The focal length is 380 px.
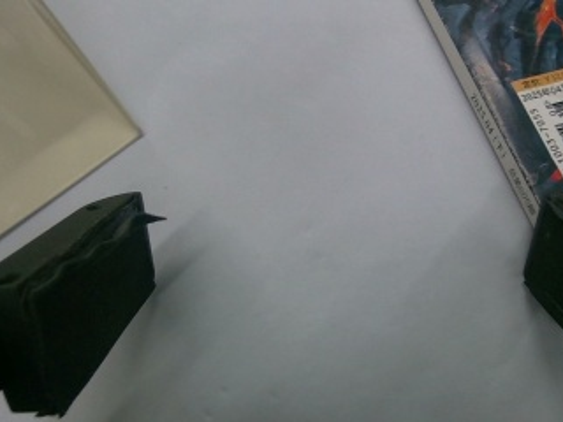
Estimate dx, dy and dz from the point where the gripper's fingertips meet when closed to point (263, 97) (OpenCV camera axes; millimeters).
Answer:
(-25, -37, 9)

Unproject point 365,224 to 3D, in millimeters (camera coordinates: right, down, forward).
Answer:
(23, 4, 101)

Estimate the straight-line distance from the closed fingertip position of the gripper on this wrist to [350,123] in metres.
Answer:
0.028

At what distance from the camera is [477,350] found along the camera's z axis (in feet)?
0.285

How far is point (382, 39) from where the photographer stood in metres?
0.121

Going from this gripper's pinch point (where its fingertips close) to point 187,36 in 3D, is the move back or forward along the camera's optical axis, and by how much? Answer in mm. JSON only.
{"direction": "forward", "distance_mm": 21}

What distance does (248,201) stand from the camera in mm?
108

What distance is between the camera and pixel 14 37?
0.453 ft

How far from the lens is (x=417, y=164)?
0.105 m

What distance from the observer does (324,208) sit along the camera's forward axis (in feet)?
0.341

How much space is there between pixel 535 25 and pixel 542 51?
0.033 feet

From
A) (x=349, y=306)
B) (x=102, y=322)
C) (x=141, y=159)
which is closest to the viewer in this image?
(x=102, y=322)

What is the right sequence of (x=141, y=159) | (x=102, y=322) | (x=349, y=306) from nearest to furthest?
(x=102, y=322), (x=349, y=306), (x=141, y=159)

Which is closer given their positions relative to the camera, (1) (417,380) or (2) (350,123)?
(1) (417,380)

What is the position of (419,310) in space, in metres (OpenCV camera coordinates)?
(0.034, 0.025, 0.092)

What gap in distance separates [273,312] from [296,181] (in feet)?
0.118

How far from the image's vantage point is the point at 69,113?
12.4 centimetres

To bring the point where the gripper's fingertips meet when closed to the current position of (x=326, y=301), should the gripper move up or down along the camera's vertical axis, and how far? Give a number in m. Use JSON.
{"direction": "down", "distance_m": 0.021}

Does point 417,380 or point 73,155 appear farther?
point 73,155

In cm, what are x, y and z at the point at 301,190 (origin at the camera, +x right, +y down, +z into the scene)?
(0.6, -0.6, 10.7)

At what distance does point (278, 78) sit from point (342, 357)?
8.4cm

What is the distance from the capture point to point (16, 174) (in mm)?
119

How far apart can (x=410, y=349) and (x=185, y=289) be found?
0.192ft

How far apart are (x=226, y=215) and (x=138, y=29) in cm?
7.8

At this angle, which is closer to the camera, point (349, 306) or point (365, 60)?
point (349, 306)

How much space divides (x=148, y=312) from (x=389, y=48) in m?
0.106

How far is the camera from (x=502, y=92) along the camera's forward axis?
106mm
